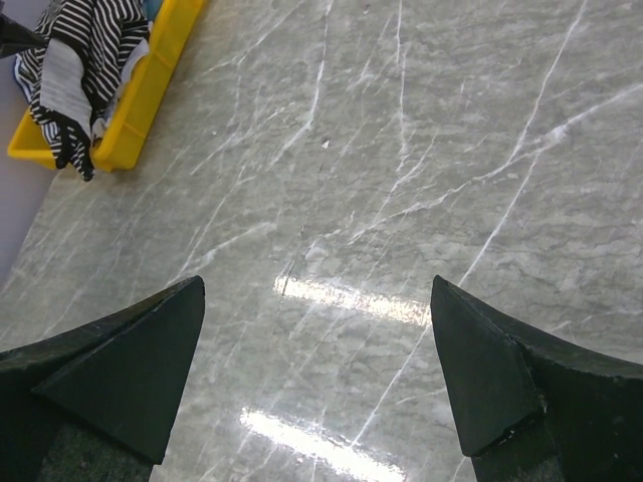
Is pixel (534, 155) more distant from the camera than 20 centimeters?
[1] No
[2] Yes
2
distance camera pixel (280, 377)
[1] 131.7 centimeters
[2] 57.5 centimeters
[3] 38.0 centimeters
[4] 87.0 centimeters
3
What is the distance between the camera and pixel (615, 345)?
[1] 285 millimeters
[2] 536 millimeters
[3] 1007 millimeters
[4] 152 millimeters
1
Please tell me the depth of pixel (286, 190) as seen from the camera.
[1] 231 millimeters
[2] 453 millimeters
2
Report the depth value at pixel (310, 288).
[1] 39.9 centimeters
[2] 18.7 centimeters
1
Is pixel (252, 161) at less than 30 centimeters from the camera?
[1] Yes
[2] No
2
